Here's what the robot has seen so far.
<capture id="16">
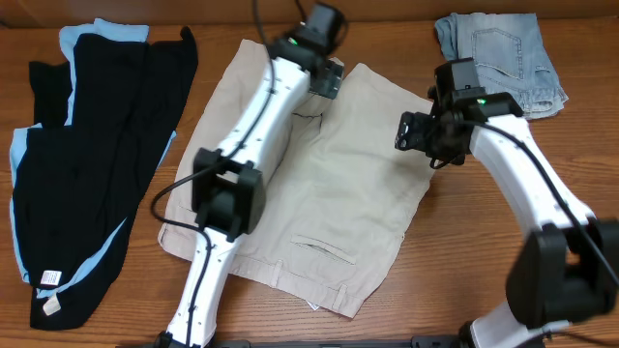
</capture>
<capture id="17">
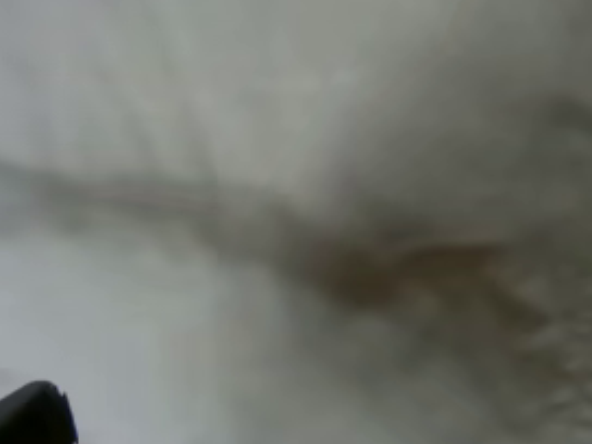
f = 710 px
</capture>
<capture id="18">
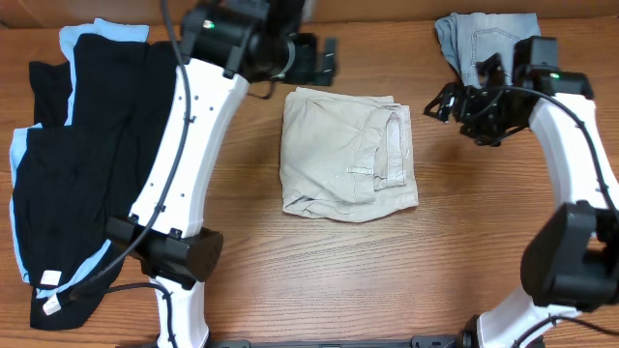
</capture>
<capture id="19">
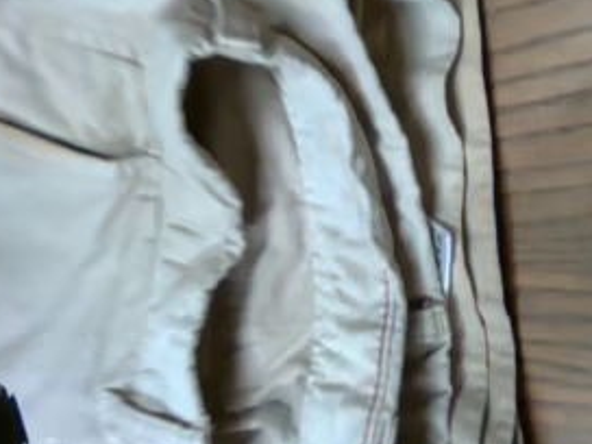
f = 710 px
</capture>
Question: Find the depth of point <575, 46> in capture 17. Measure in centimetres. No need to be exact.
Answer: Looks like 16cm.

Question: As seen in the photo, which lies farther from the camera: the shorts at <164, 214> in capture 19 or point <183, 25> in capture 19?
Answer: I think the shorts at <164, 214> in capture 19.

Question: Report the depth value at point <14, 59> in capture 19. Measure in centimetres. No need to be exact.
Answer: The depth is 26cm.

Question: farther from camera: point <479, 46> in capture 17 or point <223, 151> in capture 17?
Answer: Point <223, 151> in capture 17 is further away.

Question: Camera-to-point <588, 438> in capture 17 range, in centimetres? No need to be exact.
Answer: It's 19cm away.

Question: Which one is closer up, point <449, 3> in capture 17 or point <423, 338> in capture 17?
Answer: Point <449, 3> in capture 17 is nearer.

